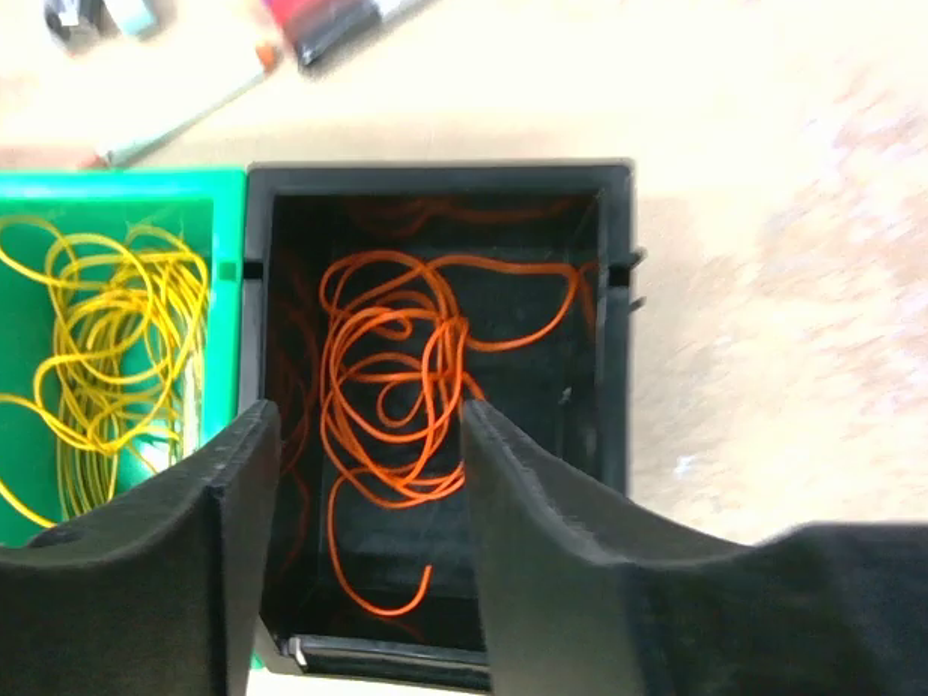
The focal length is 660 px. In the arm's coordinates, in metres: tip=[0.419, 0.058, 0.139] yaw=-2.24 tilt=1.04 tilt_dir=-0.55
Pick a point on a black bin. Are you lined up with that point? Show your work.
Black bin: pixel (516, 214)
Where the gripper would land if lowered straight down: (422, 419)
Gap right in the image ≈ 0.036 m
Gap up in the image ≈ 0.067 m
Image right, in the arm's axes = (cos(yaw), sin(yaw)) = (cos(-2.24), sin(-2.24)) = (-0.620, -0.784)
Image up, in the arm's axes = (-sin(yaw), cos(yaw)) = (0.784, -0.620)
Move = gap right × image right + gap up × image up = 0.036 × (-0.620, -0.784) + 0.067 × (0.784, -0.620) = (0.030, -0.070) m
Target = tip + move = (0.419, 0.058) + (0.030, -0.070) = (0.449, -0.012) m
Distance to move = √(0.030² + (-0.070)²) = 0.076 m
Lined up (within 0.02 m)? 0.076 ≥ 0.02, so no
